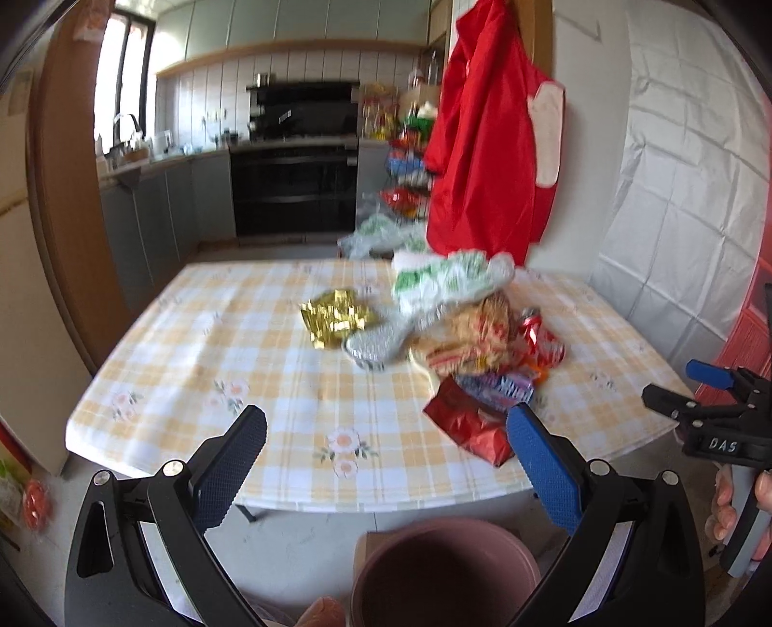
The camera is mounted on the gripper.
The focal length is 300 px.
Is the 20 centimeters opening of the gripper wide enough for the gold foil wrapper? Answer in JSON.
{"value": true}
Which way must the red packet near <471, 425> move to reach the gold foil wrapper, left or right? Answer in JSON.
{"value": "left"}
Horizontally in the photo, is the path from the gold foil wrapper to the blue-purple packet near <497, 386> to the right or to the left? Answer in JSON.
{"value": "right"}
Direction check: does moving the gold foil wrapper to the red garment near <488, 145> mean going left or right in the image? Answer in JSON.
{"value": "right"}
When the snack rack near <406, 159> is moved to the foil tray near <377, 345>, is the motion up or down in the image? Answer in JSON.
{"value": "down"}
Suppose the snack rack near <406, 159> doesn't move. Would the green-white plastic bag near <449, 280> have to travel farther from the camera or closer to the camera to reach it? Answer in JSON.
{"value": "farther"}
